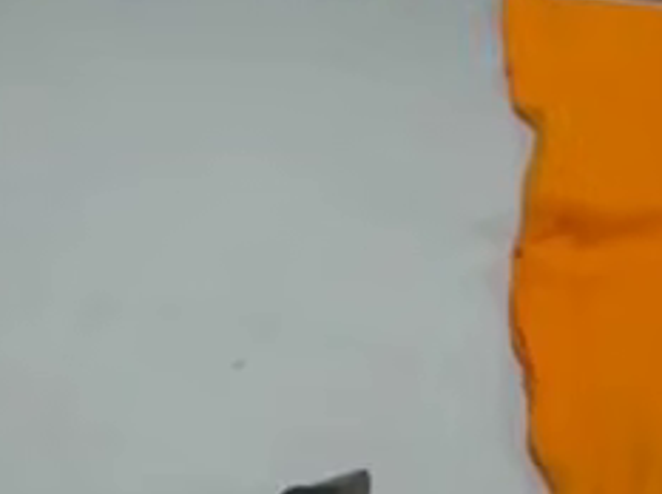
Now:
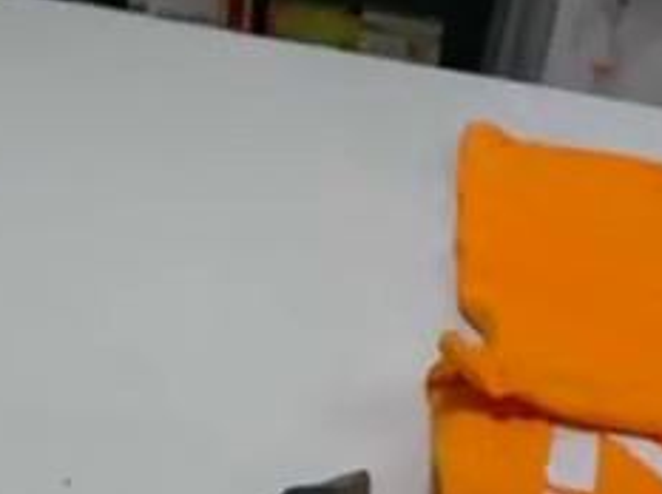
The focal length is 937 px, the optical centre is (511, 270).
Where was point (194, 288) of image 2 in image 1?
[322, 194]
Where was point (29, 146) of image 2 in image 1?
[158, 64]
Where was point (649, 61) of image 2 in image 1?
out of view
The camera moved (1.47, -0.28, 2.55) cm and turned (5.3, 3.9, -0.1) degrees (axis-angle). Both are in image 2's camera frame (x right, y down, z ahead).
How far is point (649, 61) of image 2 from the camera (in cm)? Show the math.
In image 1: out of view, so can't triangulate
Estimated depth ≈ 153.2 cm
